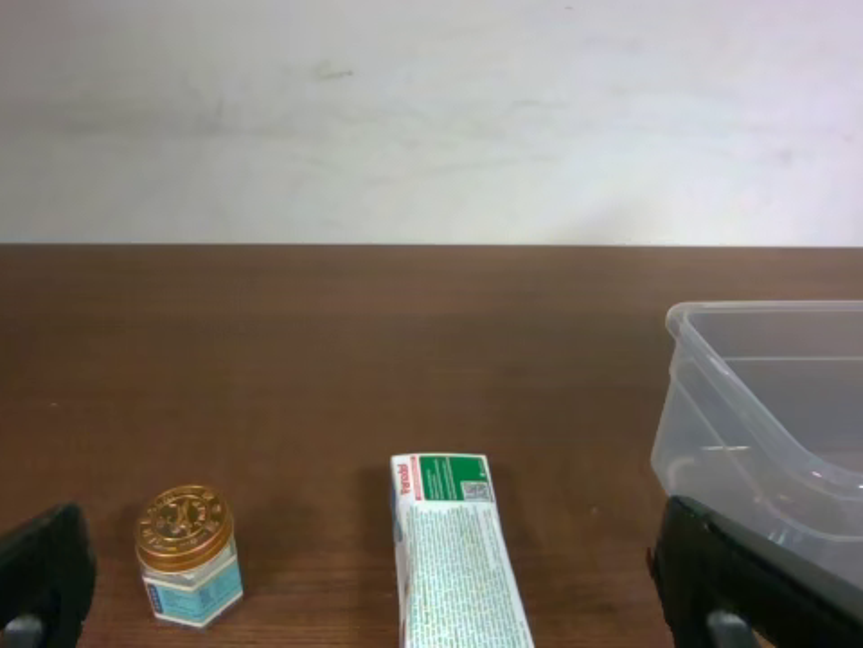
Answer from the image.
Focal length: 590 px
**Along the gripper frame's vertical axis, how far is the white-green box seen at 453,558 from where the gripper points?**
Down: 0.129 m

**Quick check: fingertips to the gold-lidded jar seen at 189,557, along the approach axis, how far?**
About 0.099 m

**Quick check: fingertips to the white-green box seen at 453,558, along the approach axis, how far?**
About 0.111 m

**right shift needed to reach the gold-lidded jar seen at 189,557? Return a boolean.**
False

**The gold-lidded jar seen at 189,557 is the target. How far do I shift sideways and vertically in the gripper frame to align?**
Left: 0.076 m, then down: 0.116 m

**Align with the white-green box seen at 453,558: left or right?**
Right

